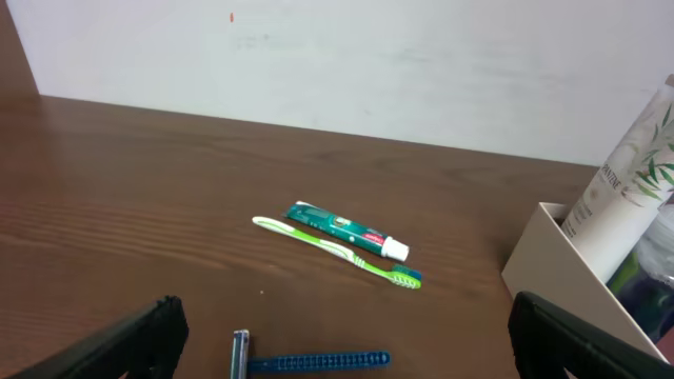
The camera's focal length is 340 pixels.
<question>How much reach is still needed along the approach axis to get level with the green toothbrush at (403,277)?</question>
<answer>18.4 cm.</answer>
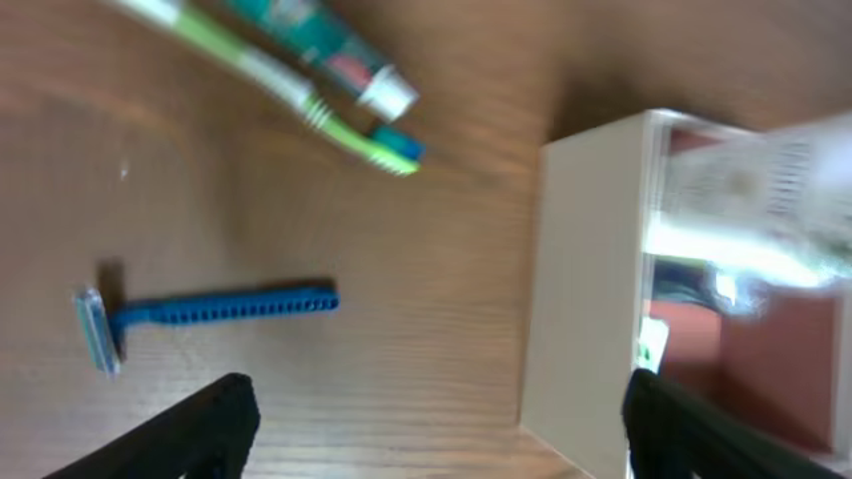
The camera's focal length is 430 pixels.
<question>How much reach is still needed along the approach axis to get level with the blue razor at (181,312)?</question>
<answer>10.3 cm.</answer>
